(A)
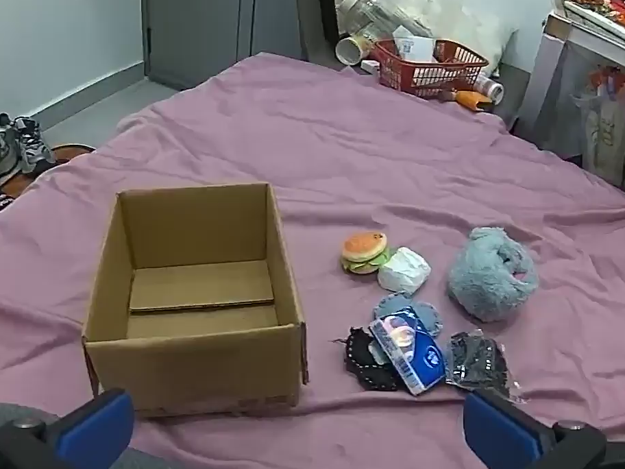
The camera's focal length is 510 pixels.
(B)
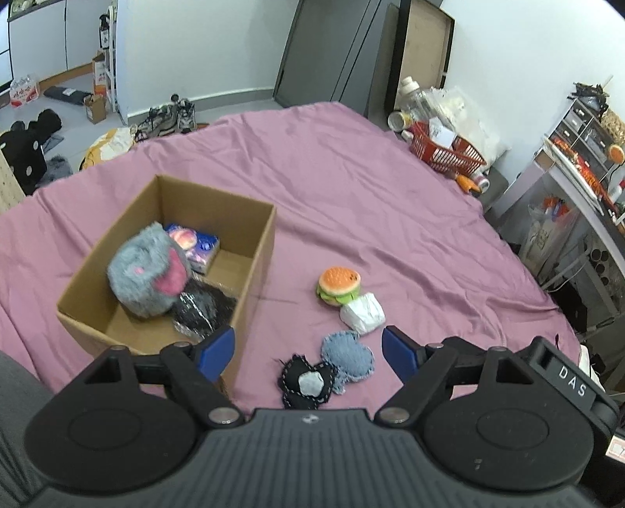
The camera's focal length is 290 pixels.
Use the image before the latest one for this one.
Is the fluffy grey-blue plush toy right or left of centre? right
